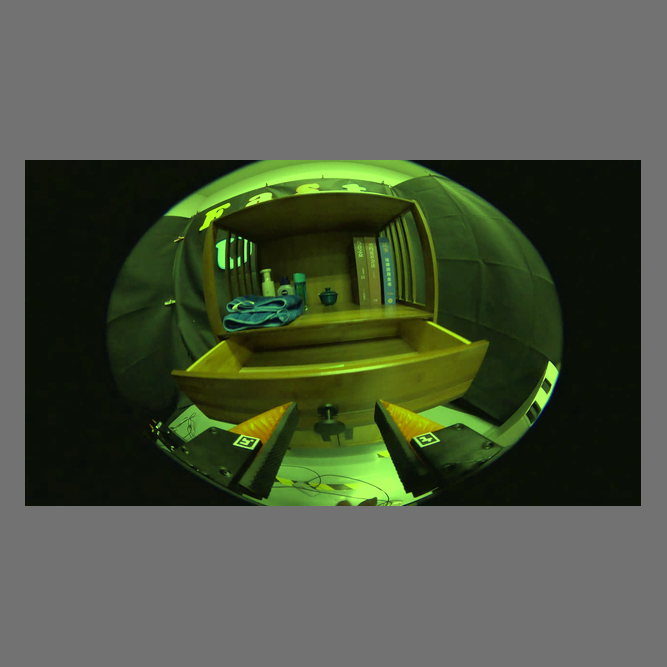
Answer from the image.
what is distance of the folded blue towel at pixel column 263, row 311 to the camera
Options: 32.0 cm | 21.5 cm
32.0 cm
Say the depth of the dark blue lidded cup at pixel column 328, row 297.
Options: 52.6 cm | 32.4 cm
52.6 cm
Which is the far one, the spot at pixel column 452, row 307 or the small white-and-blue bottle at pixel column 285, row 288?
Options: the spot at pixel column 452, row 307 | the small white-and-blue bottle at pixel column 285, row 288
the spot at pixel column 452, row 307
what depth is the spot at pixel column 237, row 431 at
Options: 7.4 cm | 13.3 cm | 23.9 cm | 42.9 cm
7.4 cm
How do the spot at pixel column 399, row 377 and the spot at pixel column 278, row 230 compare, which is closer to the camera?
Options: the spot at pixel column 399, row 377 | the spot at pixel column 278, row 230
the spot at pixel column 399, row 377
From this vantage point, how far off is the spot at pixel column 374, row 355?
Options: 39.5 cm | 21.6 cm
39.5 cm
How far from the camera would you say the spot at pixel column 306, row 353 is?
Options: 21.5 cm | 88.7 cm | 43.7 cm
43.7 cm
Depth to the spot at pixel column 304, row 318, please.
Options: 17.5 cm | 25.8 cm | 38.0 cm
38.0 cm
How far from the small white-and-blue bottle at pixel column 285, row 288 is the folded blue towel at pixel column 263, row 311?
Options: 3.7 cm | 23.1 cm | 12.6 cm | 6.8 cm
23.1 cm
